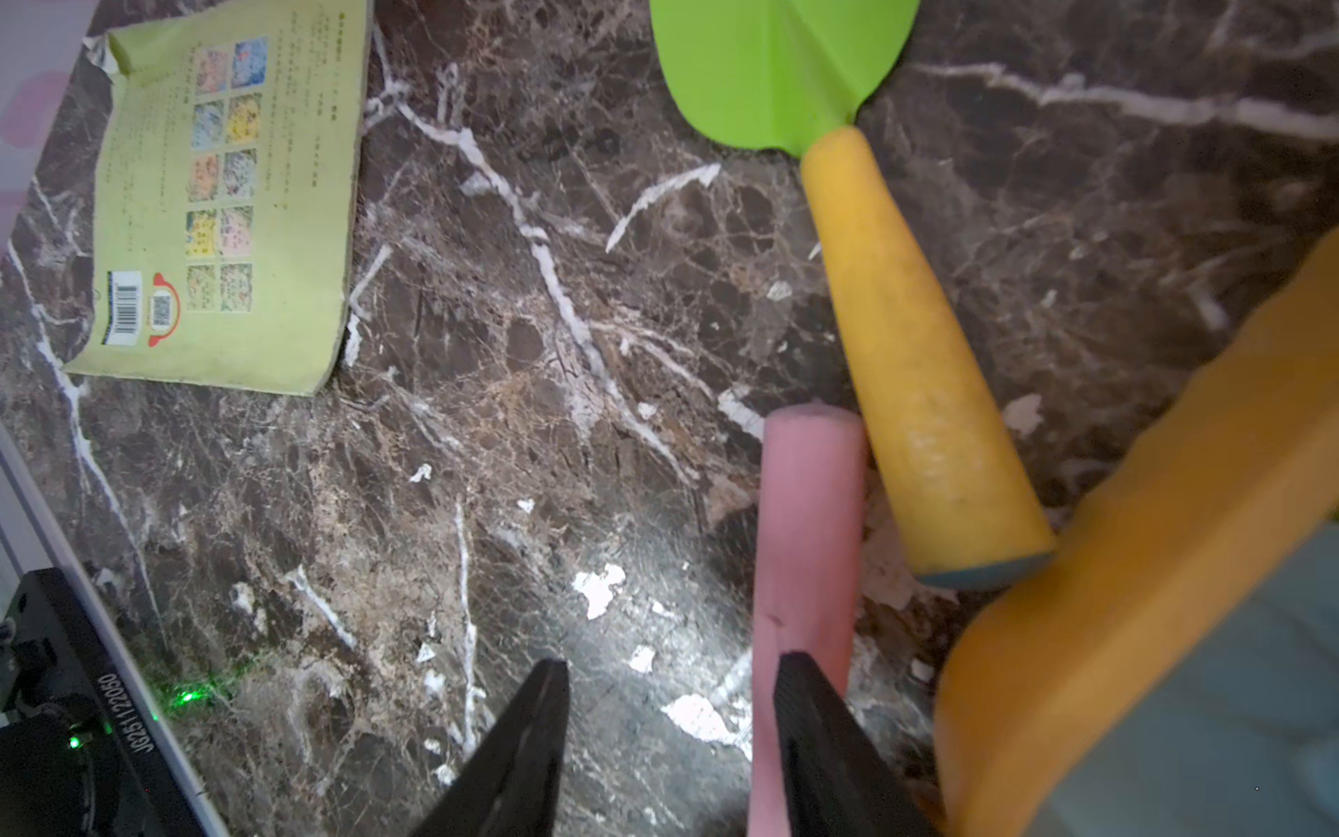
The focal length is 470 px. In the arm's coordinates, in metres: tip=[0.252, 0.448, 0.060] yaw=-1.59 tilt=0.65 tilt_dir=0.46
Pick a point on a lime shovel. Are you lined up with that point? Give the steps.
Lime shovel: at (774, 68)
Spot straight below the gripper: (717, 621)
Gap right in the image ≈ 0.020 m
Gap up in the image ≈ 0.146 m
Image right, in the arm's axes = (cos(yaw), sin(yaw)) = (cos(-1.59), sin(-1.59)) = (-0.019, -1.000)
Image up, in the arm's axes = (-sin(yaw), cos(yaw)) = (1.000, -0.019)
Move = gap right × image right + gap up × image up = 0.020 × (-0.019, -1.000) + 0.146 × (1.000, -0.019) = (0.146, -0.023) m
Target = tip + move = (0.252, 0.448) + (0.146, -0.023) = (0.398, 0.425) m
Distance to move = √(0.146² + (-0.023)²) = 0.148 m
Lined up (within 0.02 m)? 0.148 ≥ 0.02, so no
